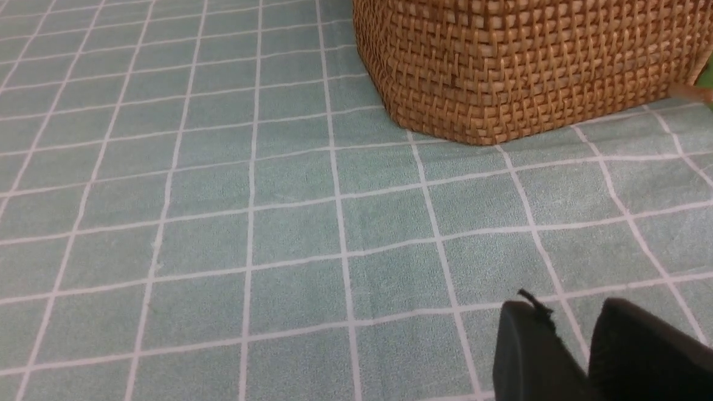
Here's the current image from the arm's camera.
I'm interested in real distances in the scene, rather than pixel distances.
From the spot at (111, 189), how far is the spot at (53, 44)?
20.4 centimetres.
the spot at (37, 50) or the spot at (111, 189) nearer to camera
The spot at (111, 189).
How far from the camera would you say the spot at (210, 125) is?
35.3 centimetres.
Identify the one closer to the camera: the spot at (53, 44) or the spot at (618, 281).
The spot at (618, 281).
